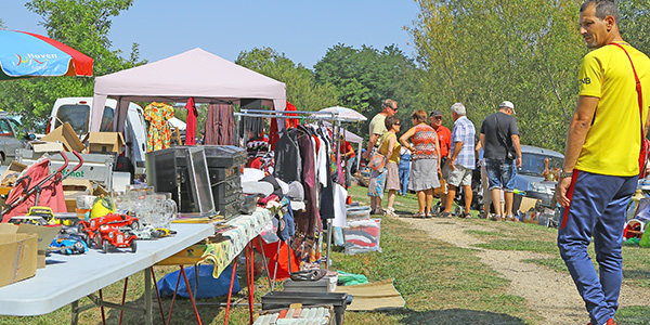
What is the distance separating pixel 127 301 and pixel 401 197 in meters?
14.0

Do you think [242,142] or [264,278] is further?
[242,142]

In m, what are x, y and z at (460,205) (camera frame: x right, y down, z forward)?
(2.58, 0.81, 13.55)

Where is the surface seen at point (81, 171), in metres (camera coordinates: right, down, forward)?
(-2.46, 0.09, 7.23)

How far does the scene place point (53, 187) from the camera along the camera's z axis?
4484mm

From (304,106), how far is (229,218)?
161 ft

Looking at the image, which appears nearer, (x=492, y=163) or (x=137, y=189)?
(x=137, y=189)

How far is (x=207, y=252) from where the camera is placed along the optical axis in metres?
3.53

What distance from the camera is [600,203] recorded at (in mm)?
4125

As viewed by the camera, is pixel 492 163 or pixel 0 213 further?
pixel 492 163

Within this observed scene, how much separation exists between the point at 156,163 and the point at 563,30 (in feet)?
70.6

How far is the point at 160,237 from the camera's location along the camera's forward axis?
10.7 ft

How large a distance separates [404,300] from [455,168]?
6370 millimetres

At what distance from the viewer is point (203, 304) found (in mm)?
5934

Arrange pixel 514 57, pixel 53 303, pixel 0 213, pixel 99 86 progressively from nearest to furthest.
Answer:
pixel 53 303 < pixel 0 213 < pixel 99 86 < pixel 514 57

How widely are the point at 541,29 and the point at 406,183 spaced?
1364 cm

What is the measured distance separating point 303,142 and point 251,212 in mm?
1816

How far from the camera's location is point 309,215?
6805 millimetres

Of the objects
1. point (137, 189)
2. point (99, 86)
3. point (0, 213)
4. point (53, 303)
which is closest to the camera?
point (53, 303)

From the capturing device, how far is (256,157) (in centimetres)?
799

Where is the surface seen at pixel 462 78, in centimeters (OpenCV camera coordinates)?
(596, -365, 3108)

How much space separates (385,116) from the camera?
12.9 meters

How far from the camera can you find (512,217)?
12.3 meters
